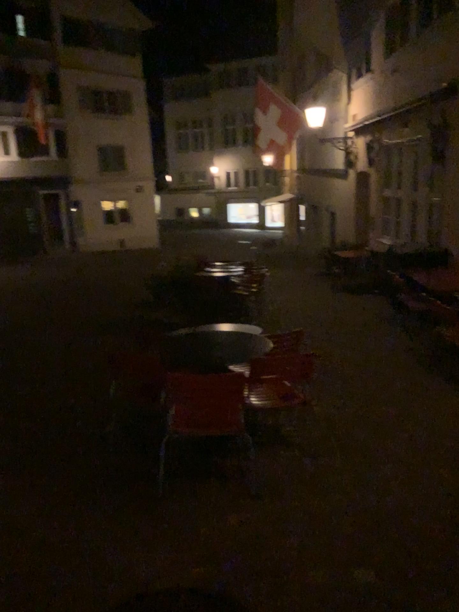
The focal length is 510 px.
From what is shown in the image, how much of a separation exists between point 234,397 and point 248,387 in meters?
0.20

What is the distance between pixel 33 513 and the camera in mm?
2707

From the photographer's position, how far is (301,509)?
2725 millimetres

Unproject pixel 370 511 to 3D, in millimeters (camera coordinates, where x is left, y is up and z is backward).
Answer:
(-745, -1114, -2688)

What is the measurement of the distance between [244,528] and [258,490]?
373 mm

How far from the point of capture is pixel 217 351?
10.3 feet

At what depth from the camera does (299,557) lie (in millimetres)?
2342

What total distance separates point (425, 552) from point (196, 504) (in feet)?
3.82

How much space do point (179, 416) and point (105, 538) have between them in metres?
0.76

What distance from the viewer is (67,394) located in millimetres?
4457

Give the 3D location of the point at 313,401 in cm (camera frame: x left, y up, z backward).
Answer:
(-70, -85, -426)

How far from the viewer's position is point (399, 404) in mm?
4109

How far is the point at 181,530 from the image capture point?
100 inches

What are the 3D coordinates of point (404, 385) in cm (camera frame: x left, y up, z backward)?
(-155, -76, -453)

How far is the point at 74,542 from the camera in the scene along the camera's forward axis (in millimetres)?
2463

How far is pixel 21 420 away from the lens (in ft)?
12.9
